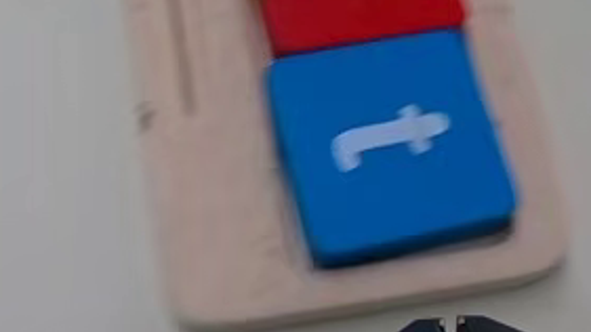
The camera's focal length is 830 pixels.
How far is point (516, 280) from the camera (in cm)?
13.1
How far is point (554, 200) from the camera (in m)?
0.135
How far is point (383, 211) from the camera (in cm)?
12.3
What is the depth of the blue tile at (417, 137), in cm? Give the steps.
Actual size ≈ 3.3 cm
Endpoints: (286, 169), (489, 121)
Apparent size = √((489 - 286)² + (169 - 121)²) = 209 px
Depth = focal length × actual size / apparent size = 830 × 3.3 / 209 = 13.1 cm
